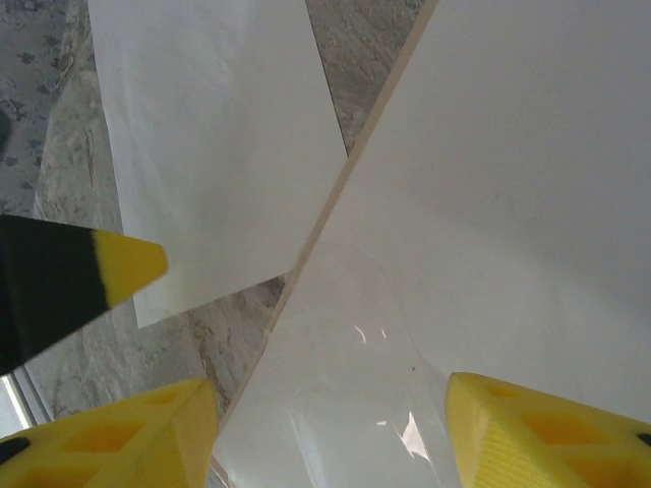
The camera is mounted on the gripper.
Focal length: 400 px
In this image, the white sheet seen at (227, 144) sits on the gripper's left.
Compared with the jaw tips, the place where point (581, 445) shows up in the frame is lower.
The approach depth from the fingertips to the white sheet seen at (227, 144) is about 167 mm.
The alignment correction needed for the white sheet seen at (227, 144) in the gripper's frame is 59 mm to the left and 25 mm up.
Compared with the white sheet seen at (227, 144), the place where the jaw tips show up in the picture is lower.
